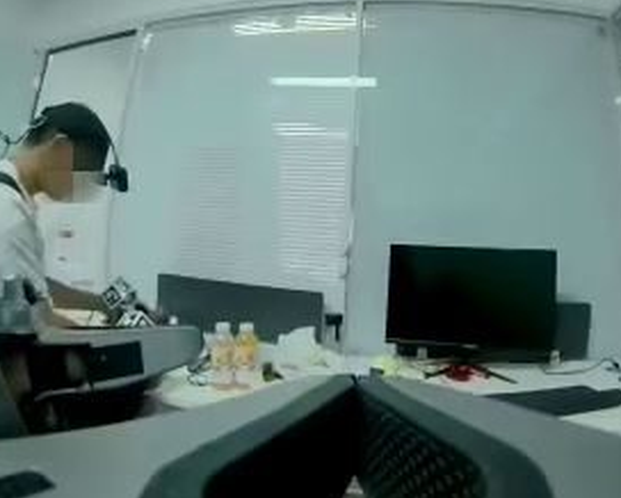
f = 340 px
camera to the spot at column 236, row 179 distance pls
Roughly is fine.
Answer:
1.6 metres
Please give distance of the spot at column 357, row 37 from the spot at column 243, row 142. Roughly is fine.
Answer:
0.8 metres
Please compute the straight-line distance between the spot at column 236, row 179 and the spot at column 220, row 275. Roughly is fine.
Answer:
0.5 metres
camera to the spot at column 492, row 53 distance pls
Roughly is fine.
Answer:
1.3 metres
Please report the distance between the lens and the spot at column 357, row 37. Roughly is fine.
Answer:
1.5 metres
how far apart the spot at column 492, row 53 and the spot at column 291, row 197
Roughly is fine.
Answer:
1.2 metres
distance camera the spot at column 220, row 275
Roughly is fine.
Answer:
1.6 metres
